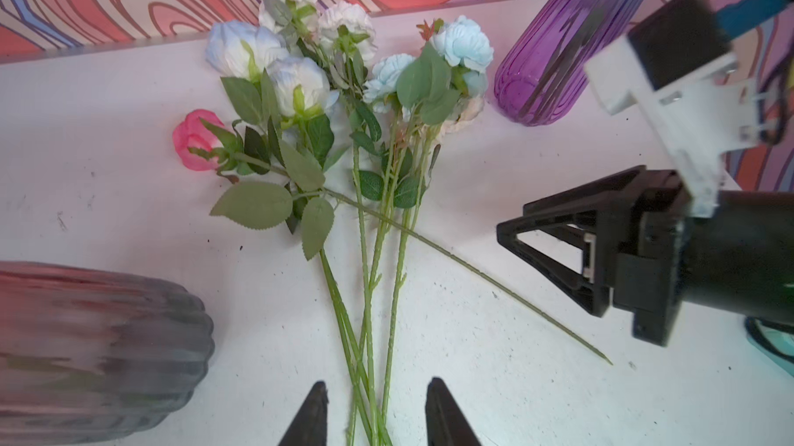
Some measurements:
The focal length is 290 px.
The pink vase at pixel (80, 351) lies ahead of the gripper tips, along the gripper axis, by 4 centimetres.
The TCP must translate sideways to align with the pink vase at pixel (80, 351), by 14 centimetres left.
